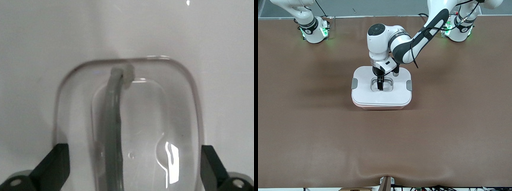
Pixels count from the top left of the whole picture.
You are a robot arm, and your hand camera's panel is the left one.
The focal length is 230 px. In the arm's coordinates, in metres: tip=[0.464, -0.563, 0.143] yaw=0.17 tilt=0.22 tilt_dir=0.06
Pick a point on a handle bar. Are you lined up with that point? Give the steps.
Handle bar: at (113, 129)
Where the gripper would land: (134, 158)
Offset right in the image: about -0.015 m
Offset up in the image: about 0.025 m
Image right, in the arm's axes = (cos(yaw), sin(yaw)) = (cos(0.17), sin(0.17)) = (0.986, 0.169)
Image up, in the arm's axes = (-sin(yaw), cos(yaw)) = (-0.169, 0.986)
Move = offset right * image right + offset up * image up = -0.015 * (0.986, 0.169) + 0.025 * (-0.169, 0.986) = (-0.019, 0.022) m
Goal = tip + move = (0.464, -0.563) + (-0.019, 0.022) = (0.445, -0.541) m
Length of the move = sqrt((-0.019)^2 + 0.022^2) = 0.029 m
Lined up (within 0.02 m)? 0.029 >= 0.02, so no
